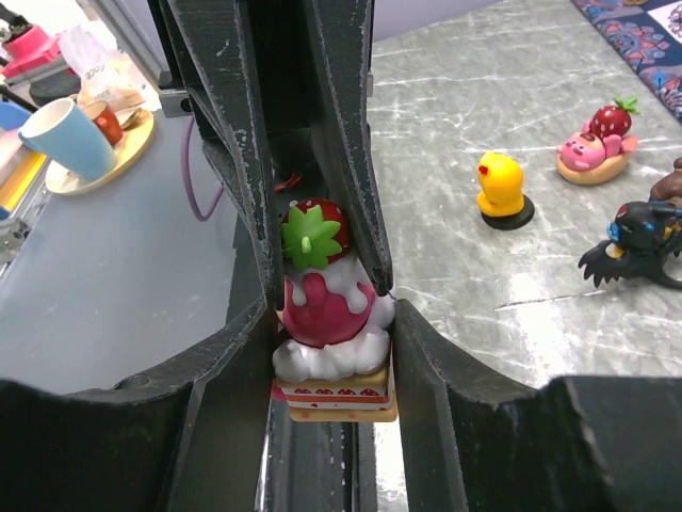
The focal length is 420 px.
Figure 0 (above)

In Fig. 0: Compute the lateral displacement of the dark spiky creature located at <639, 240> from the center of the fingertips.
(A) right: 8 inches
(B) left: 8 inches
(A)
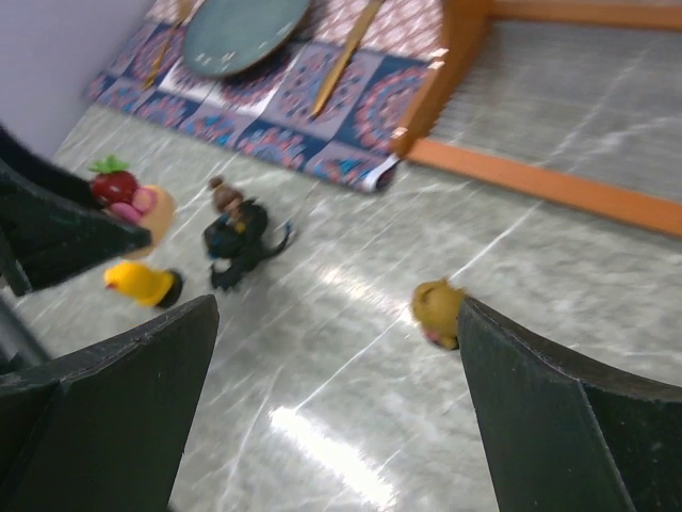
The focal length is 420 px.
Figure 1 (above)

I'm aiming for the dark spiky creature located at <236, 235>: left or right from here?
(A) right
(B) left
(B)
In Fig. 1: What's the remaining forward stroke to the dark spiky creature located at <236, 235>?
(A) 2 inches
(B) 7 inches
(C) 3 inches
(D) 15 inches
(B)
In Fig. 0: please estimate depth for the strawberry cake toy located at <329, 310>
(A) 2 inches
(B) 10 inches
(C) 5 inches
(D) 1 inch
(C)
